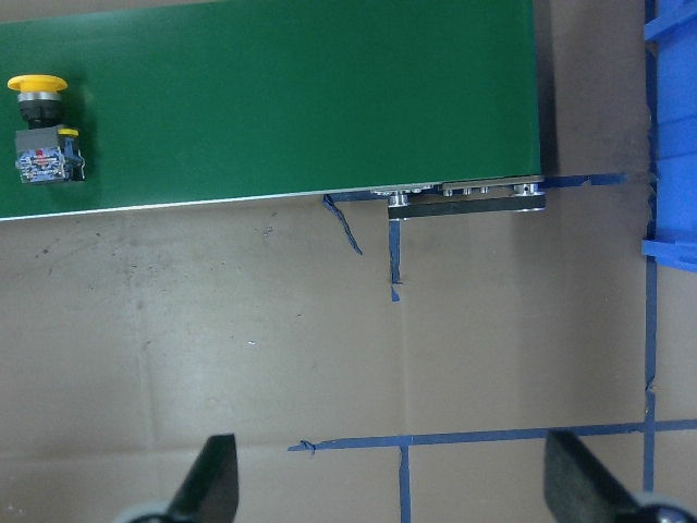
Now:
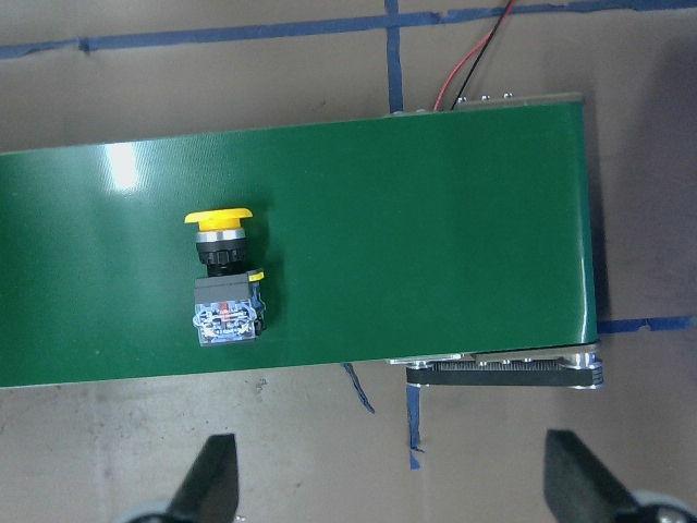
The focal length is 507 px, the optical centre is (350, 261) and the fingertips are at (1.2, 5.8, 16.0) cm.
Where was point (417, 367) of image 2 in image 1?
[397, 205]
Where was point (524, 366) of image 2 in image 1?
[482, 195]
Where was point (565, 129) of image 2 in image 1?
out of view
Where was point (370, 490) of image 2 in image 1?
[359, 319]
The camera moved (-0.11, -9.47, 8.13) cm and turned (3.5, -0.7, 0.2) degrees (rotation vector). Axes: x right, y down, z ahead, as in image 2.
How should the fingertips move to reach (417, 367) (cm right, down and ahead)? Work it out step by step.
Match in image 1: (397, 205)
Lens distortion: small
Without the rotation = (397, 205) rotated by (-3.5, 0.7, -0.2) degrees = (403, 236)
Parallax in y = 236 - 367 = -131 px
Pixels from centre = 236 - 261 = -25 px
Depth = (focal length * move down - pixels from centre * move ahead) / parallax = (507 * (-9.47) - (-25) * 8.13) / (-131) = (-4801.29 - (-203.25)) / (-131) = -4598.04 / (-131) = 35.1 cm
Right of the camera = (x - centre x) * depth / focal length = (417 - 350) * 35.1 / 507 = 4.6 cm
Down from the camera = (y - centre y) * depth / focal length = (367 - 261) * 35.1 / 507 = 7.3 cm
From the fingertips = (right, down, depth) - fingertips = (4.6, 7.3, 35.1) - (1.2, 5.8, 16.0) = (3.4, 1.5, 19.1) cm
Between the fingers? no
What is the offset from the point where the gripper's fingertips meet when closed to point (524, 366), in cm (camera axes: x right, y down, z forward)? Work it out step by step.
Match in image 1: (482, 195)
Lens distortion: small
Without the rotation = (482, 195) rotated by (-3.5, 0.7, -0.2) degrees = (488, 226)
Parallax in y = 226 - 366 = -140 px
Pixels from centre = 226 - 261 = -35 px
Depth = (focal length * move down - pixels from centre * move ahead) / parallax = (507 * (-9.47) - (-35) * 8.13) / (-140) = (-4801.29 - (-284.55)) / (-140) = -4516.74 / (-140) = 32.3 cm
Right of the camera = (x - centre x) * depth / focal length = (524 - 350) * 32.3 / 507 = 11.1 cm
Down from the camera = (y - centre y) * depth / focal length = (366 - 261) * 32.3 / 507 = 6.7 cm
From the fingertips = (right, down, depth) - fingertips = (11.1, 6.7, 32.3) - (1.2, 5.8, 16.0) = (9.9, 0.9, 16.3) cm
Between the fingers? no
